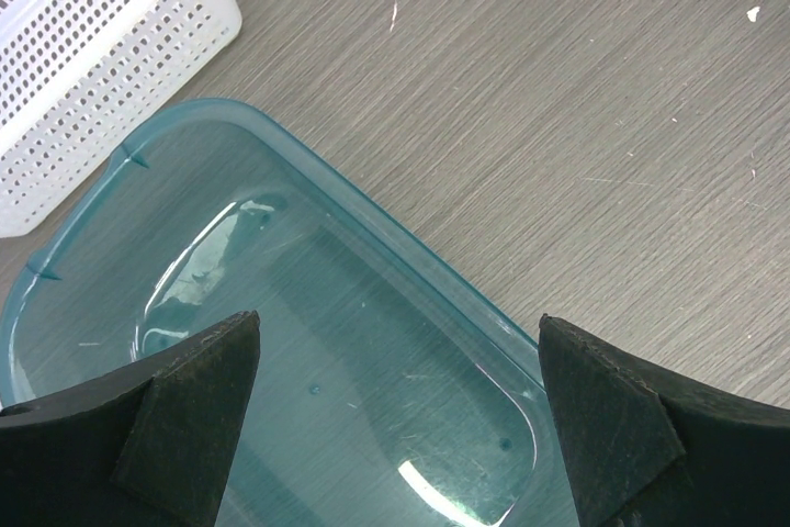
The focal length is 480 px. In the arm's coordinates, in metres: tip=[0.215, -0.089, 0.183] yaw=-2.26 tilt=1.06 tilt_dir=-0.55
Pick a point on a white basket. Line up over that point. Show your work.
White basket: pixel (65, 101)
Going straight down, the gripper lands at: (464, 337)
Error right in the image ~ -0.248 m
Error up in the image ~ 0.151 m
Image right, in the arm's axes = (cos(yaw), sin(yaw)) = (cos(-2.26), sin(-2.26)) = (-0.636, -0.772)
Image up, in the arm's axes = (-sin(yaw), cos(yaw)) = (0.772, -0.636)
Move = error right * image right + error up * image up = -0.248 * (-0.636, -0.772) + 0.151 * (0.772, -0.636) = (0.274, 0.095) m
Target = tip + move = (0.215, -0.089) + (0.274, 0.095) = (0.489, 0.006) m
Length of the move = sqrt(0.274**2 + 0.095**2) = 0.290 m
Lined up already (within 0.02 m)? 0.290 >= 0.02, so no
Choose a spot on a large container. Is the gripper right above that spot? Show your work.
Large container: pixel (397, 436)
Going straight down, the gripper lands at: (464, 337)
Error right in the image ~ -0.046 m
Error up in the image ~ -0.067 m
Image right, in the arm's axes = (cos(yaw), sin(yaw)) = (cos(-2.26), sin(-2.26)) = (-0.636, -0.772)
Image up, in the arm's axes = (-sin(yaw), cos(yaw)) = (0.772, -0.636)
Move = error right * image right + error up * image up = -0.046 * (-0.636, -0.772) + (-0.067) * (0.772, -0.636) = (-0.022, 0.078) m
Target = tip + move = (0.215, -0.089) + (-0.022, 0.078) = (0.193, -0.011) m
Length of the move = sqrt((-0.022)**2 + 0.078**2) = 0.081 m
Lined up (within 0.02 m)? 0.081 >= 0.02, so no
